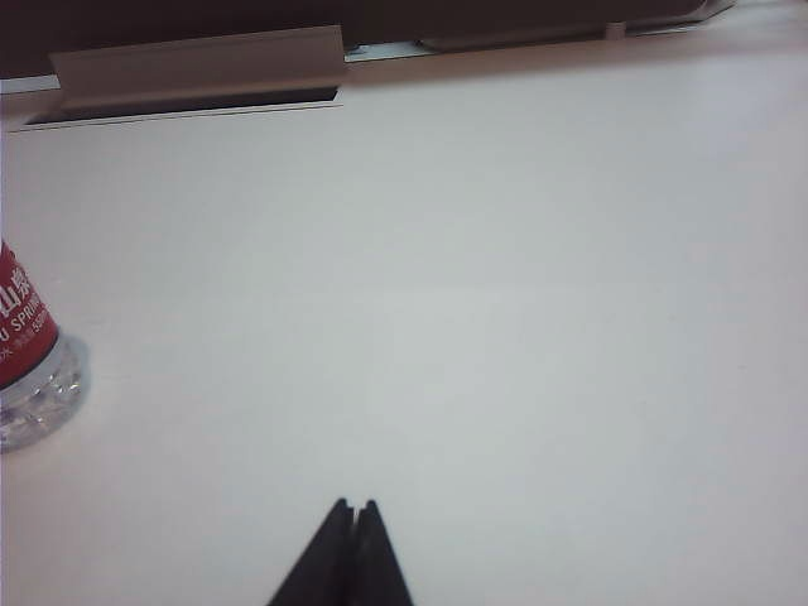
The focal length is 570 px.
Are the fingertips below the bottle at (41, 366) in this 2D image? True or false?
True
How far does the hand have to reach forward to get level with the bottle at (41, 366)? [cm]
14.7 cm
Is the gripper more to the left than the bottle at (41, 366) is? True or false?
False
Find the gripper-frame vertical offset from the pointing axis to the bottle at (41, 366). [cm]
Down 8.4 cm
